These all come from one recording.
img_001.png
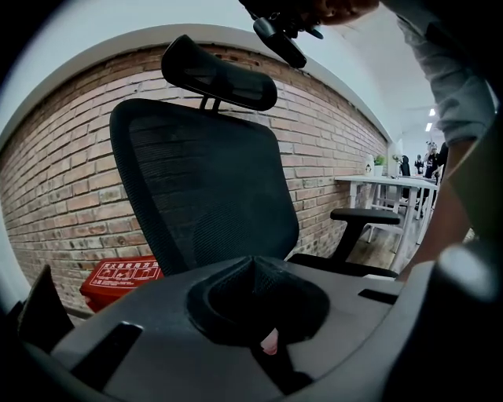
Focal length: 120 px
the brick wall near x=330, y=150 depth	68 centimetres
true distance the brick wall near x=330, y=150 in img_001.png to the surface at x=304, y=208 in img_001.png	45 centimetres
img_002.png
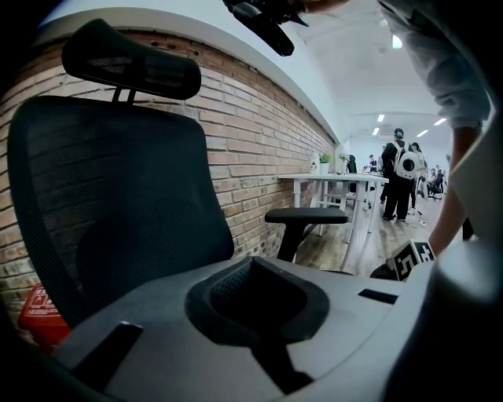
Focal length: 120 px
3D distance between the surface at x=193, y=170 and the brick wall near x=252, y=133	42 centimetres
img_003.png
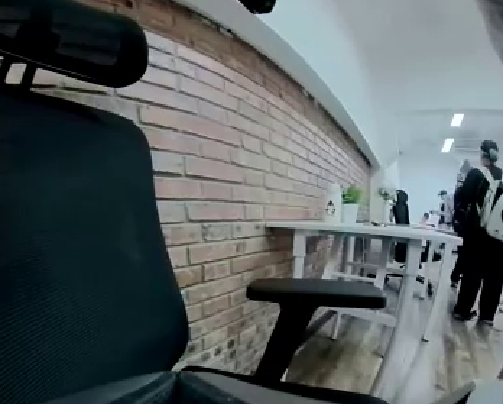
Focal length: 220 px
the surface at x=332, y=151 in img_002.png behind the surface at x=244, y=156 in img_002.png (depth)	167 centimetres
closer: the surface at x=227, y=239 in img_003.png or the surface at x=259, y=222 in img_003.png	the surface at x=227, y=239 in img_003.png
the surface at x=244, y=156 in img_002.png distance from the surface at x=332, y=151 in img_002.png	266 centimetres
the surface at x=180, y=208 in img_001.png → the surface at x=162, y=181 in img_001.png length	6 centimetres
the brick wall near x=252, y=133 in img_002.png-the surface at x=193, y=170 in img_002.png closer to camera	the surface at x=193, y=170 in img_002.png
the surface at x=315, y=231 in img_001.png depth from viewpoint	73 centimetres
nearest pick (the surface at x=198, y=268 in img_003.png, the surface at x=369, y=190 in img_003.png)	the surface at x=198, y=268 in img_003.png
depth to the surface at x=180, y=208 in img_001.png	20 centimetres
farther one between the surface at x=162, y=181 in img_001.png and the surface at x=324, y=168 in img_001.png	the surface at x=324, y=168 in img_001.png
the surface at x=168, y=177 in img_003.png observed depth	53 centimetres
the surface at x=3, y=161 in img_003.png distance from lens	16 centimetres
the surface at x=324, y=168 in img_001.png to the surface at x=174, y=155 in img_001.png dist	79 centimetres
